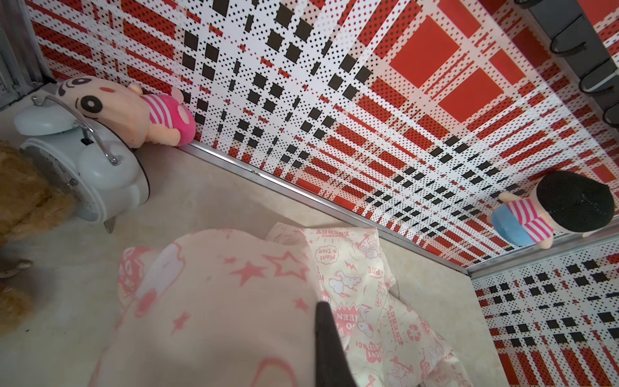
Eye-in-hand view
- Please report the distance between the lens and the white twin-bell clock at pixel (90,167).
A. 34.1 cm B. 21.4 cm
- B
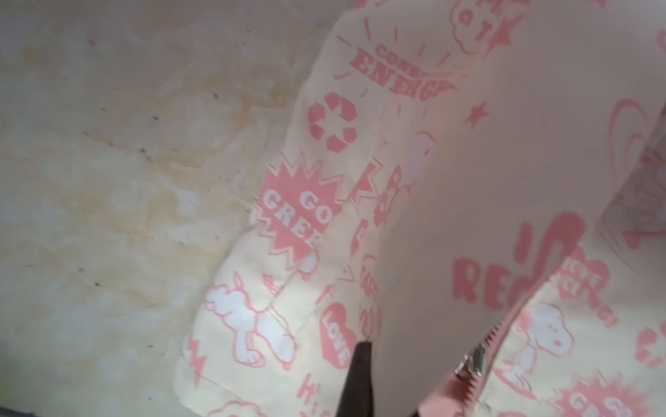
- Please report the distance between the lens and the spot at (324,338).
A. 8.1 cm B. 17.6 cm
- B
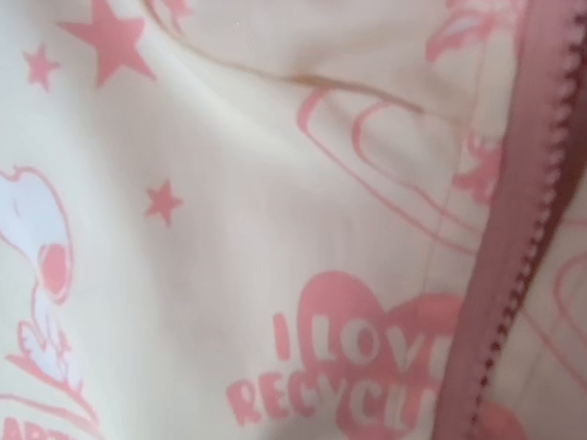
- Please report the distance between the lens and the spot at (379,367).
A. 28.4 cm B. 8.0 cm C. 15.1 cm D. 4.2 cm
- B
